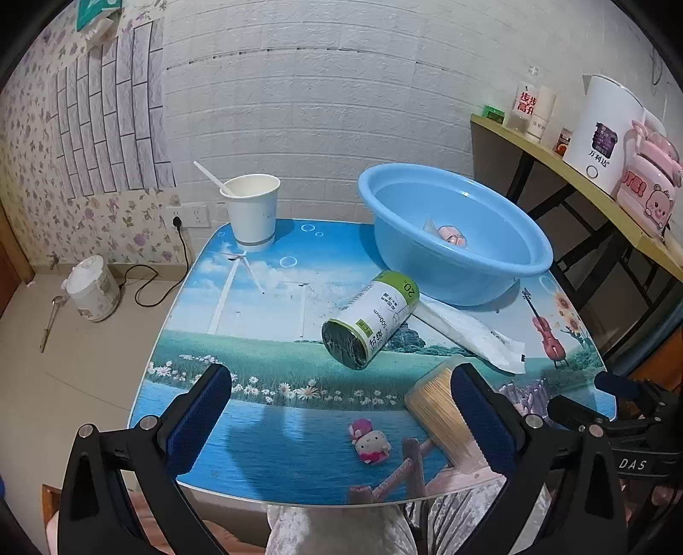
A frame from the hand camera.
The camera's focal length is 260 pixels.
Question: Answer this for the image: point <296, 353> closer to the camera than point <539, 197>?
A: Yes B: No
Answer: A

Question: Of point <554, 181> and point <322, 483>, which one is farther from the camera?
A: point <322, 483> B: point <554, 181>
Answer: B

Question: Need depth of point <511, 316> from the camera.
A: 43.5 cm B: 66.0 cm C: 28.7 cm D: 18.9 cm
Answer: C

